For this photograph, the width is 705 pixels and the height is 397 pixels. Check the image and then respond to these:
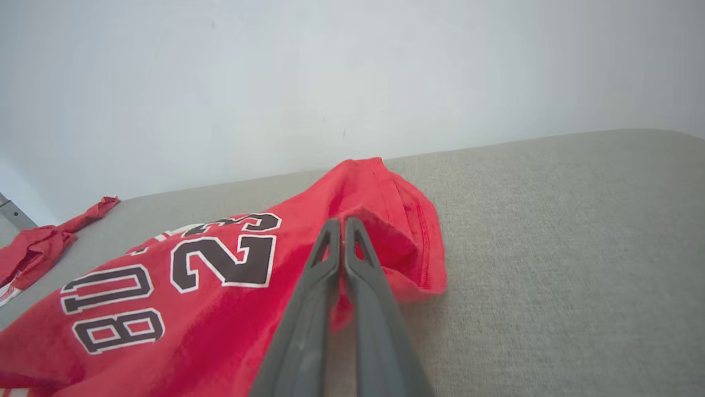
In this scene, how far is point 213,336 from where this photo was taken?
7.15 inches

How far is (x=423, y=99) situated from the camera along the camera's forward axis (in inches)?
18.99

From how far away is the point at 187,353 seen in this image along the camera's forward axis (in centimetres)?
17.5

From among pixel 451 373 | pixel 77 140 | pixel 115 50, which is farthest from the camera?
pixel 77 140

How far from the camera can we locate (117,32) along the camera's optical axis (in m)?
0.51

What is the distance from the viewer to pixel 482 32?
1.340 ft

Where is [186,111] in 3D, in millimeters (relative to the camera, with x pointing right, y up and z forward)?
(-368, 240, 585)

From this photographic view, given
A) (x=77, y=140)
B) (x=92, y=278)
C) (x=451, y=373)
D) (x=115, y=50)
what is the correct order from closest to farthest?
(x=451, y=373), (x=92, y=278), (x=115, y=50), (x=77, y=140)

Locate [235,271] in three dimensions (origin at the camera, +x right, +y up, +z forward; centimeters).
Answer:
(-8.5, -3.7, 19.3)

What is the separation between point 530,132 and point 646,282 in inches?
15.52

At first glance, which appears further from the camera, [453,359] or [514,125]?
[514,125]

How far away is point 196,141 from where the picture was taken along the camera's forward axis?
62.6 centimetres

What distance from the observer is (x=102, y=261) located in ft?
1.12

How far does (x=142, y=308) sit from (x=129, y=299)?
13mm

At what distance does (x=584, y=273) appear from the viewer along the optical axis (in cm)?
17.6

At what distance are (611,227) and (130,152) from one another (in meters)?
0.94

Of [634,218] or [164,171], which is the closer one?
[634,218]

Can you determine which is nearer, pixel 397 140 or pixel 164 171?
pixel 397 140

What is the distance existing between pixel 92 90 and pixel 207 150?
0.30 meters

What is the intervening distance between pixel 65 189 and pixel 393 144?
1052mm

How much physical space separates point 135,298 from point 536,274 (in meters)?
0.29

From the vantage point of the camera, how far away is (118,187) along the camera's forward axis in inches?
30.33

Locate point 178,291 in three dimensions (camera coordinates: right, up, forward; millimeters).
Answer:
(-128, -53, 195)
